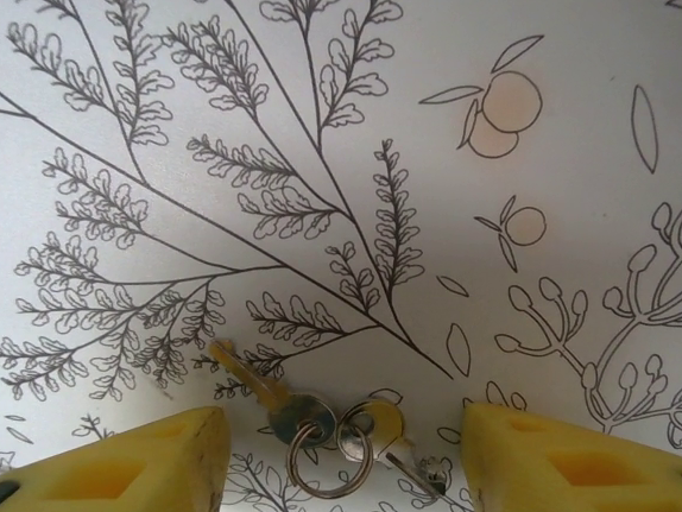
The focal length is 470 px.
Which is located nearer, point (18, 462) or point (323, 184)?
point (323, 184)

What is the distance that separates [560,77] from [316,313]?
0.055 meters

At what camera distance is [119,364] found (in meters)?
0.089

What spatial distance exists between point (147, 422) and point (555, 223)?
8.6 centimetres

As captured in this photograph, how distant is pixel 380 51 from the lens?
6.8cm

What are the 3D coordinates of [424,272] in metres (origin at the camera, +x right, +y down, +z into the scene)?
(0.014, 0.003, 0.080)

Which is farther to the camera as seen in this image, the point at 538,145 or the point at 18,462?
the point at 18,462

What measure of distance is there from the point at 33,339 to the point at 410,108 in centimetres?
8.1

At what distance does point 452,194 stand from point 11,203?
0.075m

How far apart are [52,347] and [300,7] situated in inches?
2.99

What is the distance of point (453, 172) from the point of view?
2.92 inches

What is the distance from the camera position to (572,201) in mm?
75

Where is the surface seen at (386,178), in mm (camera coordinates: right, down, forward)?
(7, -12, 75)

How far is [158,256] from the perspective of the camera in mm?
81

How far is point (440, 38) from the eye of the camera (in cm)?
6.8

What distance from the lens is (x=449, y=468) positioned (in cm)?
9.5

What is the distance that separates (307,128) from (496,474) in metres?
0.065

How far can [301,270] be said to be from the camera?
0.081m

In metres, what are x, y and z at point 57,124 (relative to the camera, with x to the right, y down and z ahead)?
(-0.046, -0.021, 0.074)

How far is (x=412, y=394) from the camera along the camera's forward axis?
0.089 m
